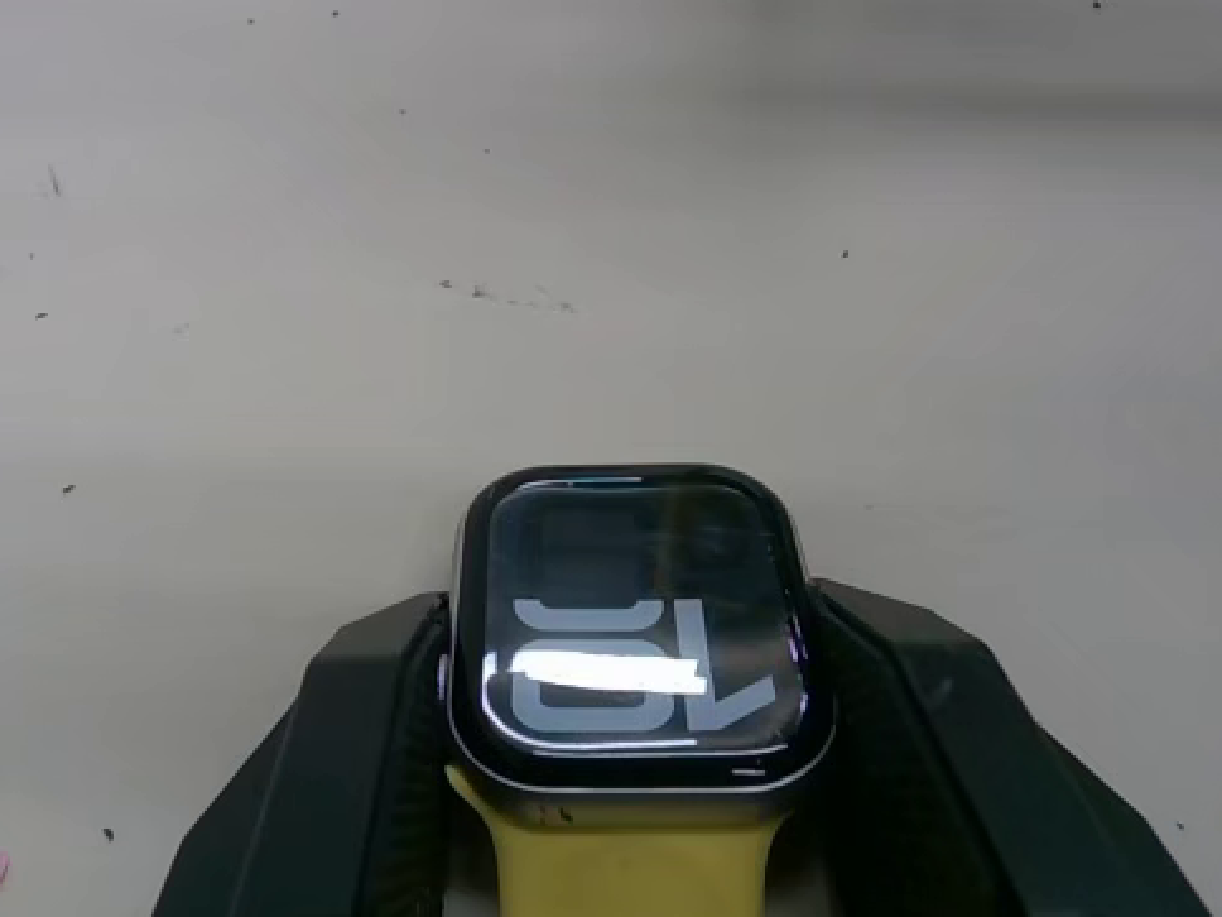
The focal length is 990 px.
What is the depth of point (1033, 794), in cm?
6.3
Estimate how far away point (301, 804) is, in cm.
6.5
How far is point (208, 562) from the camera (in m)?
0.114
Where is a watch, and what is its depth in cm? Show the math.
Position in the image: (640, 711)
Edge pixels: (463, 797), (796, 797)
Apparent size = 796 − 463 = 333 px
Actual size ≈ 2.7 cm
Distance = focal length × actual size ÷ apparent size = 990 × 2.7 ÷ 333 = 8.0 cm
